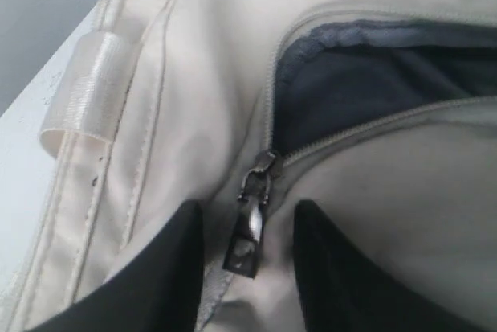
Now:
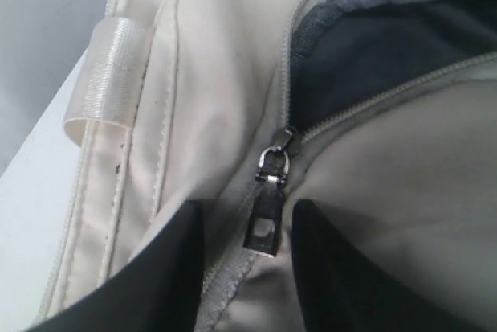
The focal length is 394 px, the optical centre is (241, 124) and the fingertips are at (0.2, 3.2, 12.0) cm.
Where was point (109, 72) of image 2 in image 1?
[93, 85]
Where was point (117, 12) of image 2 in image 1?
[104, 27]
